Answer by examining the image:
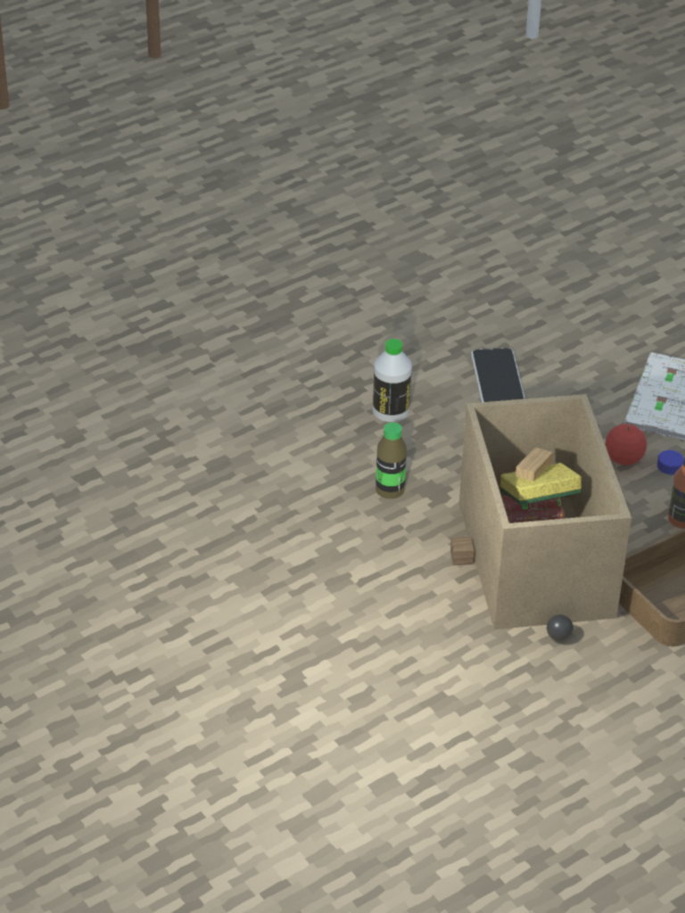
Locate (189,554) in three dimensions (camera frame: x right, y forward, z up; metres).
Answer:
(-0.252, 3.470, -0.161)

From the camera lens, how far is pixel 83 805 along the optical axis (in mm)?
3070

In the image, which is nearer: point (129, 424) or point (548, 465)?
point (548, 465)

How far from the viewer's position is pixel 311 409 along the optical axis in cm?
375.5

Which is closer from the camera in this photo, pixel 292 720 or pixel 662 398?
pixel 292 720

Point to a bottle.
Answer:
(391,463)

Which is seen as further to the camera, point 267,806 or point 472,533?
point 472,533

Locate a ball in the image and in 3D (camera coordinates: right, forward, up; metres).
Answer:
(559, 628), at (0.341, 3.308, -0.269)

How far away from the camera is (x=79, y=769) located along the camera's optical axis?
3120 millimetres

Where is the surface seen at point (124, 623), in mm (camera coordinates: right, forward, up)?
(-346, 3348, -266)

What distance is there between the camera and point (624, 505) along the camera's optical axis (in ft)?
10.672

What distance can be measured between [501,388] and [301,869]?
1.129 metres

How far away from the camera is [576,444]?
350.6cm

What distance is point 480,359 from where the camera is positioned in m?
3.858

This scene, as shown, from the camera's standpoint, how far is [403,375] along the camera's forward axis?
367.1 centimetres

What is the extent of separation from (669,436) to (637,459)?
118mm

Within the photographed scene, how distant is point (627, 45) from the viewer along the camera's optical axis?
473.3cm

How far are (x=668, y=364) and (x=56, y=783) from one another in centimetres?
142.1

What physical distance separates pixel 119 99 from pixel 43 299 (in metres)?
0.719
